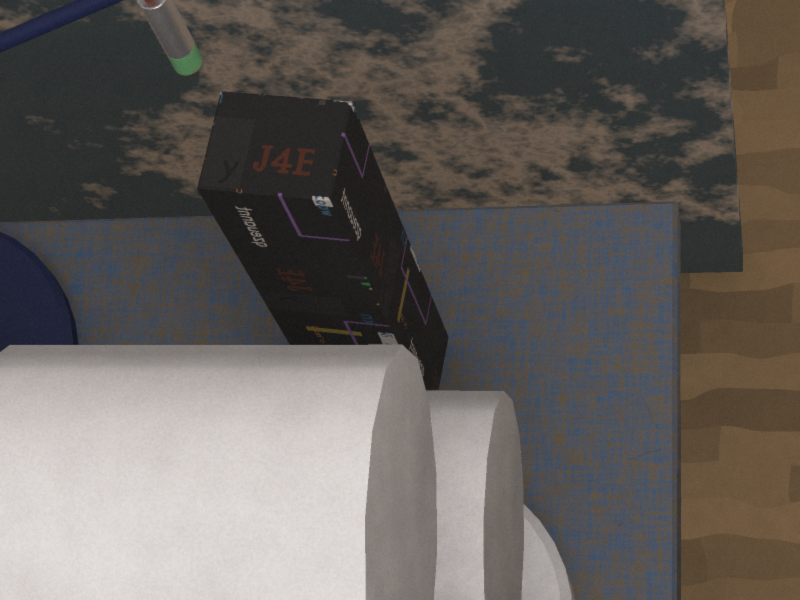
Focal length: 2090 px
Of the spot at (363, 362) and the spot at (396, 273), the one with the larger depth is the spot at (396, 273).
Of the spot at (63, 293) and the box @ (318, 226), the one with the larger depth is the spot at (63, 293).
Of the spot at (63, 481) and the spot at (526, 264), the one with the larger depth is the spot at (526, 264).
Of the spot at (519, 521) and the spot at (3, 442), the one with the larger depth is the spot at (519, 521).
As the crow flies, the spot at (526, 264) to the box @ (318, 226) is 0.20 metres.
